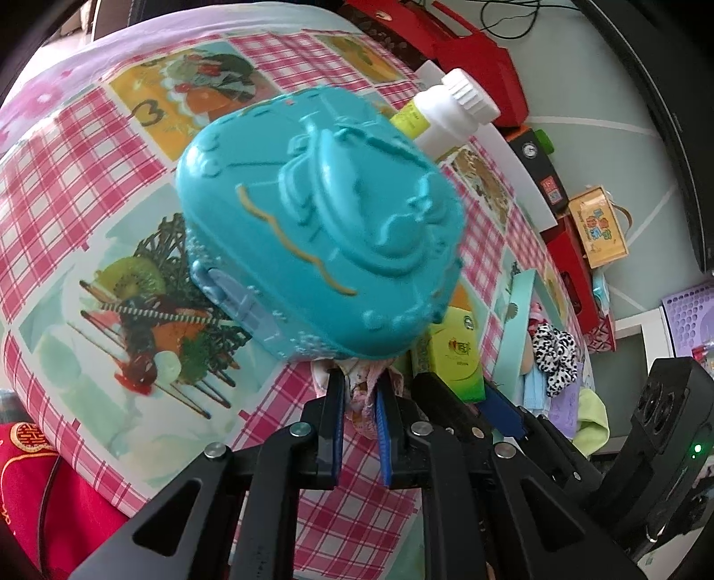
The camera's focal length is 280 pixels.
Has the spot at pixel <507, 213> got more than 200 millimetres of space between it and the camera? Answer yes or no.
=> Yes
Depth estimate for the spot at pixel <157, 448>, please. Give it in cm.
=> Close to 8.3 centimetres.
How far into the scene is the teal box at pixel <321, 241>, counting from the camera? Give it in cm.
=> I'd say 5.6 centimetres.
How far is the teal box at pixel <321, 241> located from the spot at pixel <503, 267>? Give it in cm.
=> Estimated: 29.2 centimetres.
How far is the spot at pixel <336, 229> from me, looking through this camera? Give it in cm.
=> Depth: 5.6 centimetres.
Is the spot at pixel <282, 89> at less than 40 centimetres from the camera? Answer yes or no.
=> Yes
